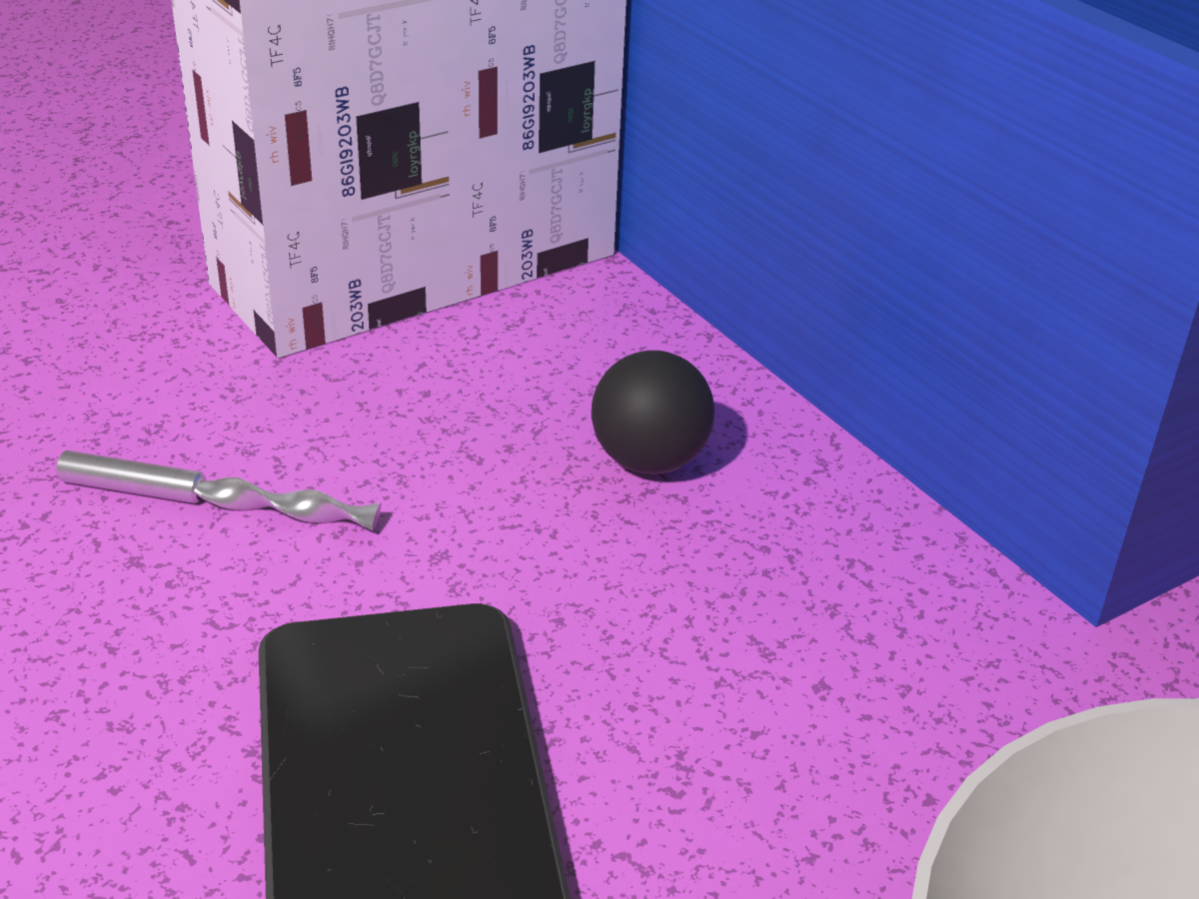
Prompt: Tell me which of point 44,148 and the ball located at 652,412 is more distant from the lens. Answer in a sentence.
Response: Between point 44,148 and the ball located at 652,412, the greater distance from the camera belongs to point 44,148.

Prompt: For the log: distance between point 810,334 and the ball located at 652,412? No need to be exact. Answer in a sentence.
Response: The actual distance between point 810,334 and the ball located at 652,412 is close to 8cm.

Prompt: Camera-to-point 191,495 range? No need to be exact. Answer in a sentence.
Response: The range from the camera to point 191,495 is 49cm.

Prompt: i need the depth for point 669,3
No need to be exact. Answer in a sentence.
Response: As far as I can tell, point 669,3 is 55cm from the camera.

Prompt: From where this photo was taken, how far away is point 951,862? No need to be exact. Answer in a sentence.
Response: The camera sees point 951,862 at a depth of 35cm.

